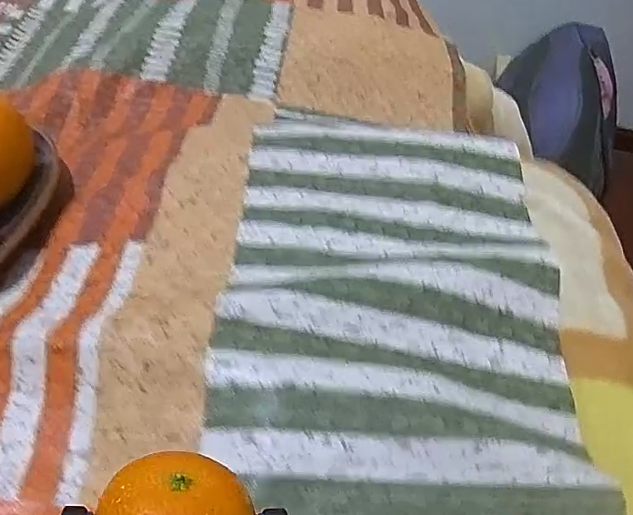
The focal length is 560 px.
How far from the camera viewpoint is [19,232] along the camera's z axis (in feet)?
0.62

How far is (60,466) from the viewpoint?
0.453 feet

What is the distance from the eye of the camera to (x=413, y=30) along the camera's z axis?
16.41 inches

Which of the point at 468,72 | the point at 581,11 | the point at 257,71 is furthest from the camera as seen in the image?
the point at 581,11

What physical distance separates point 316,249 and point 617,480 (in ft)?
0.44

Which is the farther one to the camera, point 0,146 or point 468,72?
point 468,72

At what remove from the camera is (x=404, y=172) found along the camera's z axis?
0.25 metres

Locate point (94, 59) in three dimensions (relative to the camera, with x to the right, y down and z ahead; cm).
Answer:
(-13.4, -13.6, 33.4)

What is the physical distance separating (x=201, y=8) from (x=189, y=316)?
29.6 centimetres

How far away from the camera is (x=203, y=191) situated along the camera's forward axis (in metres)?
0.23

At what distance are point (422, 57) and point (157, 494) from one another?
1.202ft

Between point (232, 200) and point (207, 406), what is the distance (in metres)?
0.10

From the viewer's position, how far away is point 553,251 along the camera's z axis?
0.717ft

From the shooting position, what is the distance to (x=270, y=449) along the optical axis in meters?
0.14

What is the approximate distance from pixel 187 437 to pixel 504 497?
3.56 inches

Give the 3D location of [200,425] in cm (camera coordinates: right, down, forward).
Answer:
(-3.1, 4.6, 14.7)

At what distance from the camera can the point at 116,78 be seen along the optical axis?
0.33 meters

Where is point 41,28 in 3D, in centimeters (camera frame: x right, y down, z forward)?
(-20.5, -19.9, 39.5)

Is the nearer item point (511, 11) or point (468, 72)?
point (468, 72)

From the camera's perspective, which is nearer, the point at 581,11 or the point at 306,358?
the point at 306,358

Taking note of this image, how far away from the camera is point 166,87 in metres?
0.34

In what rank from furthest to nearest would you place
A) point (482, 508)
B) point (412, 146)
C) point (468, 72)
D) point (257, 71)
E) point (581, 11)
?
point (581, 11)
point (468, 72)
point (257, 71)
point (412, 146)
point (482, 508)

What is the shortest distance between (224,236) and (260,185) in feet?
0.12
